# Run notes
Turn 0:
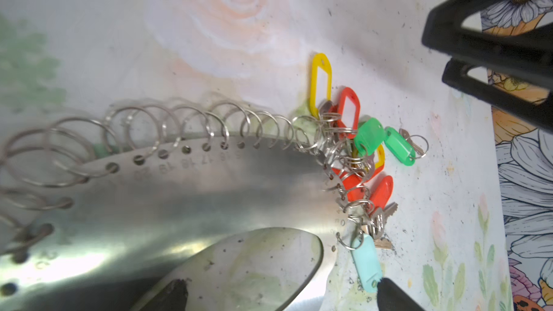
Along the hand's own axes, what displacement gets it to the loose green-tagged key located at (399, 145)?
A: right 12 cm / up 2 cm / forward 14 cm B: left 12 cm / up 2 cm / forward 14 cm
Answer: A
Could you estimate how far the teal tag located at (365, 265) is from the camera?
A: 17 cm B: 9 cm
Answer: A
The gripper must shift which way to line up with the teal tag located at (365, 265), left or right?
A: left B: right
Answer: B
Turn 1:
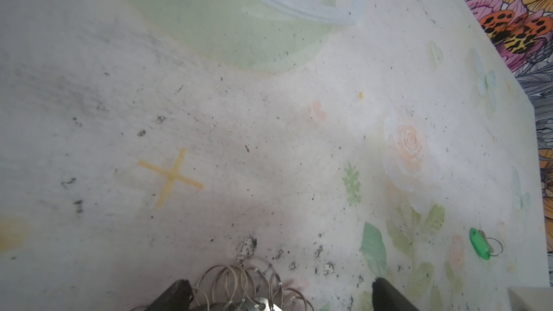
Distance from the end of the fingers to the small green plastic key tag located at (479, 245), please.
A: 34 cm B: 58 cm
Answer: A
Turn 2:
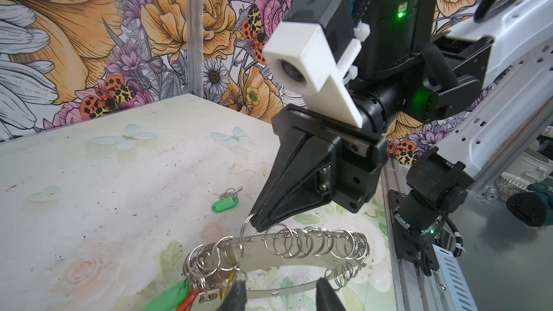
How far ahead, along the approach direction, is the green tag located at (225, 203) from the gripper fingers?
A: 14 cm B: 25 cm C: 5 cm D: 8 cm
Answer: B
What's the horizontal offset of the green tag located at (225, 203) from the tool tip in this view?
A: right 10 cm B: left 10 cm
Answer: B
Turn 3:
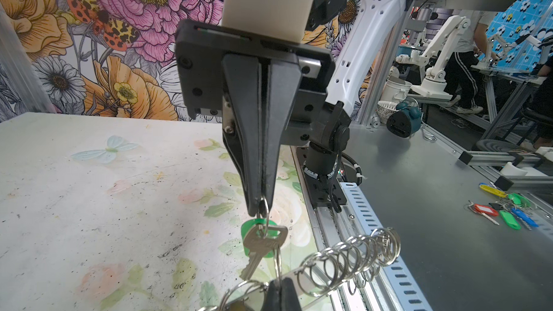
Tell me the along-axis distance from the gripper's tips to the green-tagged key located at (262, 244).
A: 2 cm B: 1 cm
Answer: A
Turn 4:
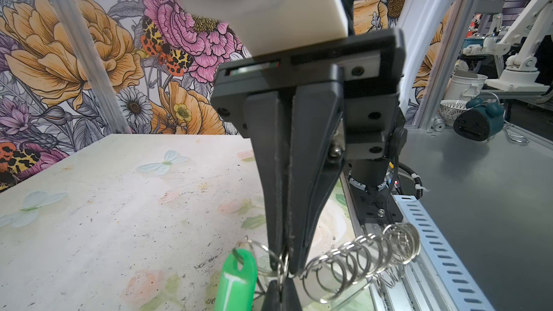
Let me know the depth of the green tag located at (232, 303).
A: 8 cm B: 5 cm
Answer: A
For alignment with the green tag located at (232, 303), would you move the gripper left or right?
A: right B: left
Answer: B
